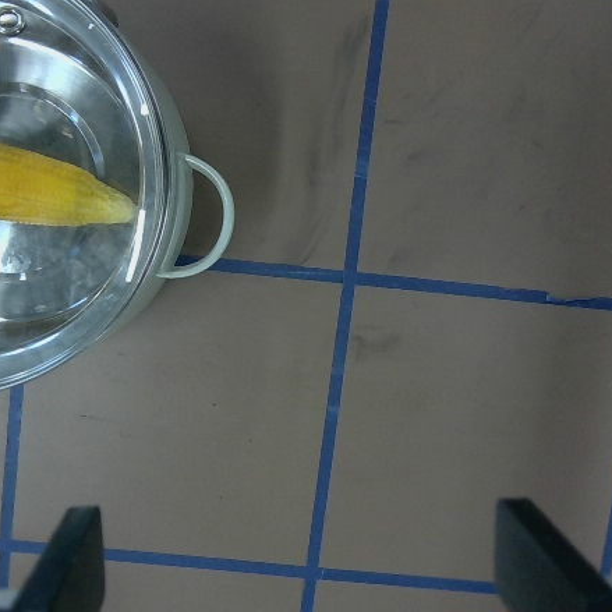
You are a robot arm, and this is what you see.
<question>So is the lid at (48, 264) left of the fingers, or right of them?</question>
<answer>left</answer>
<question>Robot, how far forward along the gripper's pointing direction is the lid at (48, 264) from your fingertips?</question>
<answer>0.283 meters</answer>
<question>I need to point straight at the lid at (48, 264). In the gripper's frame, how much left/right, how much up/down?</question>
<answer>left by 0.147 meters, then up by 0.041 meters</answer>
